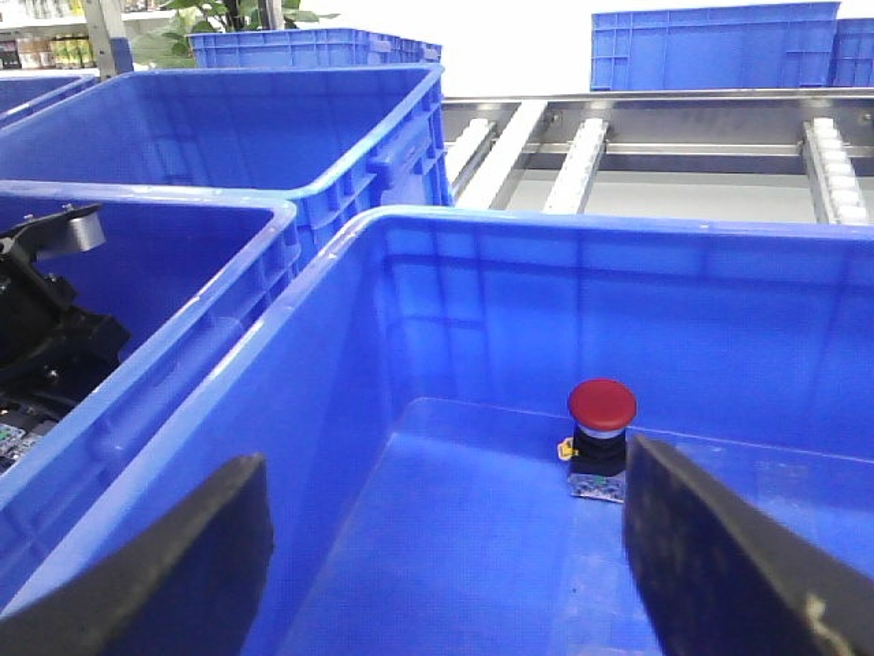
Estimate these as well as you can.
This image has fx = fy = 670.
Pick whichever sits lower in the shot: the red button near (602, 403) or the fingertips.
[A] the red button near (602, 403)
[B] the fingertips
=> B
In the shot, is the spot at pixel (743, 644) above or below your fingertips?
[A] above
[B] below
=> B
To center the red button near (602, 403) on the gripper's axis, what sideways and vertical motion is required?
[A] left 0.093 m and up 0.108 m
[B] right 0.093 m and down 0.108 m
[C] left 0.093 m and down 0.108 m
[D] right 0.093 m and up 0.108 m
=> B
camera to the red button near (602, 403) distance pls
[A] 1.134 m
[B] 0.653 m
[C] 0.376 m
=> C
